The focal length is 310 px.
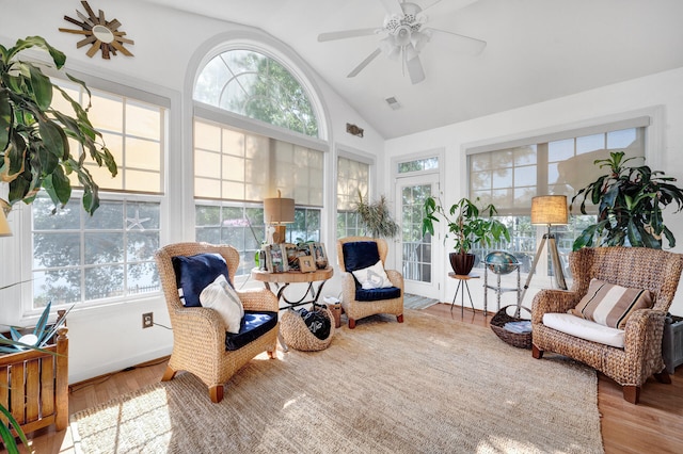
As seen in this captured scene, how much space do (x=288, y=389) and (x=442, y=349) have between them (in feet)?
4.82

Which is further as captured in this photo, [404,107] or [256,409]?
[404,107]

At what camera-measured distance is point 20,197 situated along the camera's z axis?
1022 mm

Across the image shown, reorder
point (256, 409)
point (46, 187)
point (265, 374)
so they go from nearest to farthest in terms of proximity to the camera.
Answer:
point (46, 187) → point (256, 409) → point (265, 374)

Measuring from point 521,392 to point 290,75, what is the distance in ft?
13.0

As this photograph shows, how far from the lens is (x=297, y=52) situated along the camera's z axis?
377cm

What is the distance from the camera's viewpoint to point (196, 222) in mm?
2979

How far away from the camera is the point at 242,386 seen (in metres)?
2.15

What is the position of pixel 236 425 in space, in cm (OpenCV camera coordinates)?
(-60, 114, 175)

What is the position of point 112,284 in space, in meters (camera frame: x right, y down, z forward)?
(-1.88, 0.47, 2.52)

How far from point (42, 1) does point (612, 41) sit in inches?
179

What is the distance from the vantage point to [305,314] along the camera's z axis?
2895mm

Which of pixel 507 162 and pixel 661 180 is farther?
pixel 507 162

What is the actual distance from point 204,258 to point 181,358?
0.72m

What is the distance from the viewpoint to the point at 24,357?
5.33 ft

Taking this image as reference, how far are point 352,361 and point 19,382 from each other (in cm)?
204

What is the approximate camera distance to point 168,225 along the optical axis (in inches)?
107

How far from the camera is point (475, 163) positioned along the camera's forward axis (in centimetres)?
422

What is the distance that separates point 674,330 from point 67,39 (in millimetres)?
4945

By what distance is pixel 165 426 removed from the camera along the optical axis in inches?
68.8

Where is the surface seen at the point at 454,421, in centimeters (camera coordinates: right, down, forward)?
(66, 114, 180)

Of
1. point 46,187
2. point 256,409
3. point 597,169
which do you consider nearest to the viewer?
point 46,187

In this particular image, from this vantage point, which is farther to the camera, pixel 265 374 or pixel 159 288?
pixel 159 288
